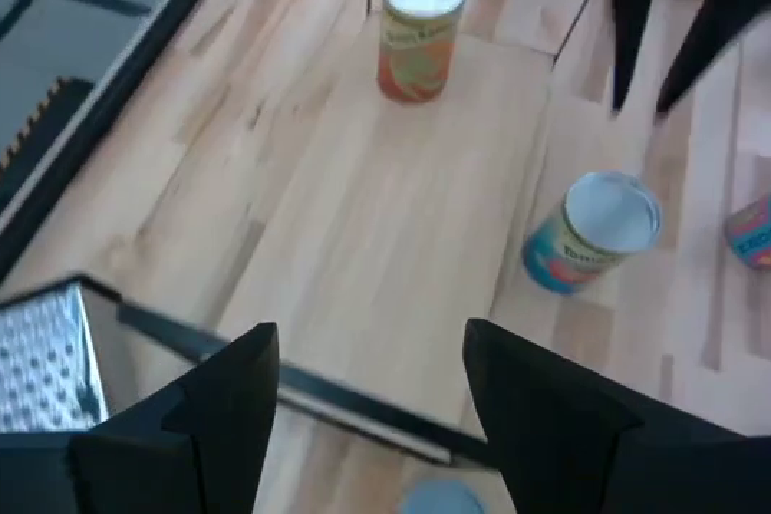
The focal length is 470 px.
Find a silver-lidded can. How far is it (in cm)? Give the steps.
Position in the image: (602, 226)
Edge pixels: (526, 265), (651, 192)
Apparent span = sqrt((651 - 526)**2 + (265 - 192)**2) = 145 px
Physical span ~ 11.1 cm
Depth = focal length * physical span / apparent span = 470 * 11.1 / 145 = 36.0 cm
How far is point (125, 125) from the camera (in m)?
0.507
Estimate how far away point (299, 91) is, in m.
0.517
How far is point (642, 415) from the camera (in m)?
0.062
